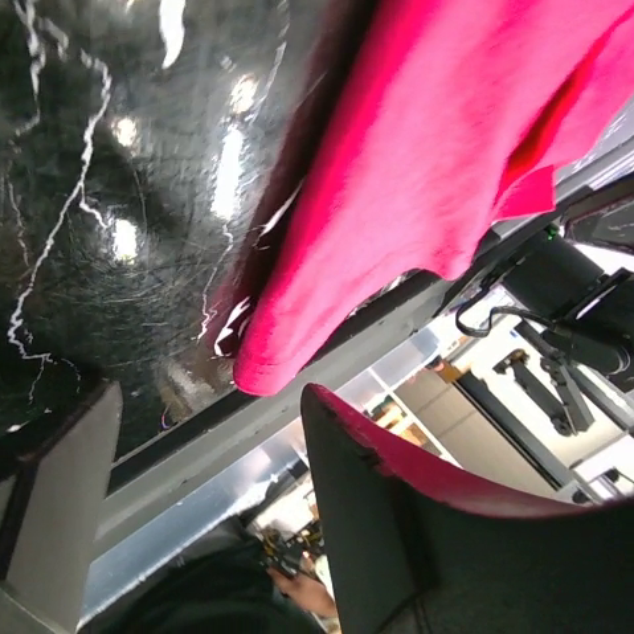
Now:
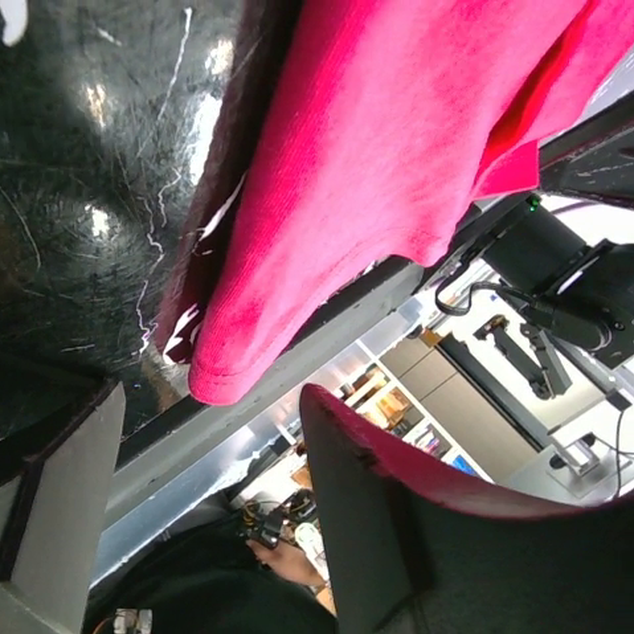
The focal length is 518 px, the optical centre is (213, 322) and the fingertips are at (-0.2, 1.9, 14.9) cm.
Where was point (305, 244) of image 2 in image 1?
[345, 246]
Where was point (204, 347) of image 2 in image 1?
[253, 336]
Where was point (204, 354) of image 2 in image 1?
[252, 344]
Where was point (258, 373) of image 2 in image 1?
[297, 368]
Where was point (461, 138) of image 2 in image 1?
[483, 157]
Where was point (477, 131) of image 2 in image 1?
[497, 152]
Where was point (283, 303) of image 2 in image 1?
[323, 302]
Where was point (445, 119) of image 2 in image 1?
[470, 140]
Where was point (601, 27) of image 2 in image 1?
[608, 66]
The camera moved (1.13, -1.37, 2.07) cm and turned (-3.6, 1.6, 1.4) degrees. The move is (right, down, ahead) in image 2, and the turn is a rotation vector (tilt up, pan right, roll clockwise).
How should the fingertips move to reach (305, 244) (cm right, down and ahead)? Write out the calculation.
In image 1: (345, 246)
Lens distortion: small
With the camera's turn undone = (345, 246) rotated by (3.6, -1.6, -1.4) degrees = (329, 210)
Shift in y = 210 - 244 = -34 px
Pixels from centre = 210 - 322 = -112 px
Depth = (focal length · move down - pixels from centre · move ahead) / shift = (518 · (-1.37) - (-112) · 2.07) / (-34) = (-709.66 - (-231.84)) / (-34) = -477.82 / (-34) = 14.1 cm
Right of the camera = (x - centre x) · depth / focal length = (305 - 213) · 14.1 / 518 = 2.5 cm
Down from the camera = (y - centre y) · depth / focal length = (244 - 322) · 14.1 / 518 = -2.1 cm
From the fingertips = (right, down, depth) - fingertips = (2.5, -2.1, 14.1) - (-0.2, 1.9, 14.9) = (2.7, -4.0, -0.8) cm
Between the fingers? no
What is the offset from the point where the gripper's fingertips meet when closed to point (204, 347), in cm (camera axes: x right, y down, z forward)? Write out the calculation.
In image 1: (253, 336)
Lens distortion: small
With the camera's turn undone = (253, 336) rotated by (3.6, -1.6, -1.4) degrees = (238, 303)
Shift in y = 303 - 347 = -44 px
Pixels from centre = 303 - 322 = -19 px
Depth = (focal length · move down - pixels from centre · move ahead) / shift = (518 · (-1.37) - (-19) · 2.07) / (-44) = (-709.66 - (-39.33)) / (-44) = -670.33 / (-44) = 15.2 cm
Right of the camera = (x - centre x) · depth / focal length = (204 - 213) · 15.2 / 518 = -0.3 cm
Down from the camera = (y - centre y) · depth / focal length = (347 - 322) · 15.2 / 518 = 0.7 cm
From the fingertips = (right, down, depth) - fingertips = (-0.3, 0.7, 15.2) - (-0.2, 1.9, 14.9) = (-0.1, -1.2, 0.3) cm
Between the fingers? maybe
